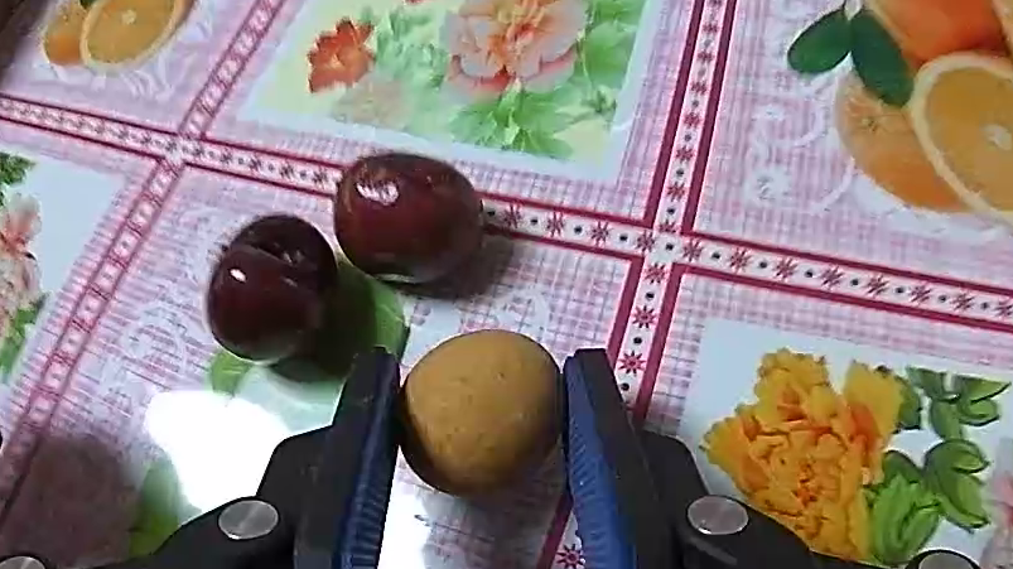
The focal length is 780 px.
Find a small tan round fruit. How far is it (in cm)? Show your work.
Position in the image: (480, 410)
Edges: (476, 331), (487, 494)
Apparent size = √((487 − 476)² + (494 − 331)²) = 163 px
True size ≈ 2.5 cm
Depth = focal length × true size ÷ apparent size = 780 × 2.5 ÷ 163 = 12.0 cm
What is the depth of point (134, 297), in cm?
17.1
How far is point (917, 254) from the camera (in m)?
0.138
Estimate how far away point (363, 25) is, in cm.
20.6
